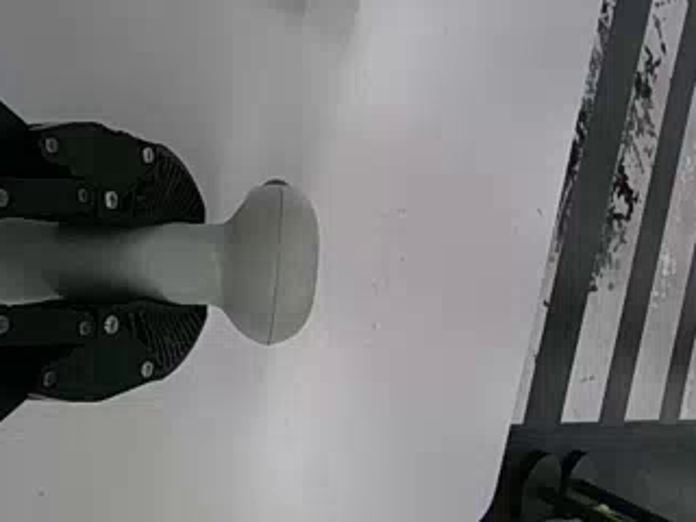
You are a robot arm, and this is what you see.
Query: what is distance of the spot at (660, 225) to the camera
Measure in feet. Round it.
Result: Approx. 8 ft
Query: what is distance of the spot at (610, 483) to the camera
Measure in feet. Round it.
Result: Approx. 9 ft
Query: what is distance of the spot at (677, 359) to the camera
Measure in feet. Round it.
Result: Approx. 10 ft
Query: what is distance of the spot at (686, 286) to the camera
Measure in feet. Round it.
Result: Approx. 10 ft
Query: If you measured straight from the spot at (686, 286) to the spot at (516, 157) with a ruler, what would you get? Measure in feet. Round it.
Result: Approx. 11 ft
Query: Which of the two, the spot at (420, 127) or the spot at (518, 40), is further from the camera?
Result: The spot at (518, 40)
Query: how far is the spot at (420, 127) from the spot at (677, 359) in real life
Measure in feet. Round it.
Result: Approx. 11 ft
